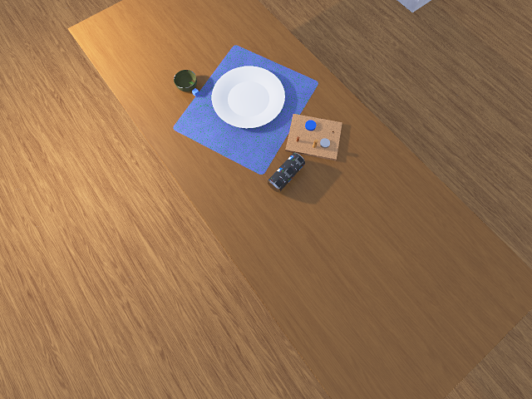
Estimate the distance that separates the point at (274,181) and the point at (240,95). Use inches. 15
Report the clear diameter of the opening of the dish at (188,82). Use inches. 3
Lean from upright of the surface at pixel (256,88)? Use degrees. 90
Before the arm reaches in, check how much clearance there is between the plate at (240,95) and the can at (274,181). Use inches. 6
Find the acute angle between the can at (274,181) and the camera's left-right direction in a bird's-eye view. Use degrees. 49
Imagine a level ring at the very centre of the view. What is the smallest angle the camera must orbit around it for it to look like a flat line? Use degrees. 73
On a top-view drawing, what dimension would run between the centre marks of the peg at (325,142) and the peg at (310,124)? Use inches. 3
